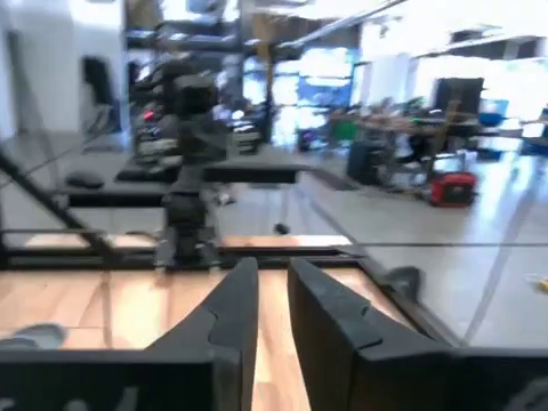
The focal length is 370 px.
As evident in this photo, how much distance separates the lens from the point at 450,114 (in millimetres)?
4263

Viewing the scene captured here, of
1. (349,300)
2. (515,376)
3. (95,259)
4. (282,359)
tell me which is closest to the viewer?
(515,376)

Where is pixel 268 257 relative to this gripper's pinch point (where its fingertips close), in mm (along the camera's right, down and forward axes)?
(-14, 91, 685)

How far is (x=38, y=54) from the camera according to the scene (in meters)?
5.02

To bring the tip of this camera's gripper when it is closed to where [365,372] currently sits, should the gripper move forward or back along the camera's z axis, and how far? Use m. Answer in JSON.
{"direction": "back", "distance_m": 0.045}

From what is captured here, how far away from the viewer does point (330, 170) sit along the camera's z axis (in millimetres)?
5715

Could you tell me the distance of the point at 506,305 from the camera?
246.1 cm

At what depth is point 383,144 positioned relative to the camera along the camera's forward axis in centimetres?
494.4

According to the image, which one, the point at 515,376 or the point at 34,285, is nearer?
the point at 515,376

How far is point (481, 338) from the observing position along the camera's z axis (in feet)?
6.85

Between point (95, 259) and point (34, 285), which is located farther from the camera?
point (95, 259)

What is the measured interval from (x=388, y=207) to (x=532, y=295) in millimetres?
1920

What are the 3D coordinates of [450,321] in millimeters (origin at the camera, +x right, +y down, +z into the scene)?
(1007, 666, 2216)

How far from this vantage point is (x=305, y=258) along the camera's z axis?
0.80 m

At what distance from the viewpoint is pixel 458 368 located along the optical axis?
0.141ft

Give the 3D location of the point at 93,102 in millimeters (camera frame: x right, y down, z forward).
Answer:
(-2735, -1563, 5408)

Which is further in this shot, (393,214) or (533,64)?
(533,64)

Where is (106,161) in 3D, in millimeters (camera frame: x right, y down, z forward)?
(-566, -149, 1214)

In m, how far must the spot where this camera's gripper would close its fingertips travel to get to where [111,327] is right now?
0.53

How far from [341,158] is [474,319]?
3592 mm

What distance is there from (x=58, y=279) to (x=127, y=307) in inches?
6.59

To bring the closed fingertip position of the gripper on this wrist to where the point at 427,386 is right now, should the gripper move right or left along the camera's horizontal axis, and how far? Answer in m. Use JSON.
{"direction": "right", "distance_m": 0.018}

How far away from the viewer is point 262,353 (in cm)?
52.5

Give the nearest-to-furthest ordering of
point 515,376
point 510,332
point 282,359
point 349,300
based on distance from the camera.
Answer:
point 515,376 < point 349,300 < point 282,359 < point 510,332

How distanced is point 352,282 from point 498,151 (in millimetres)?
5547

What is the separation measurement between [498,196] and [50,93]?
642.0 cm

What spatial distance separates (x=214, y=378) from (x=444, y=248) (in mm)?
3585
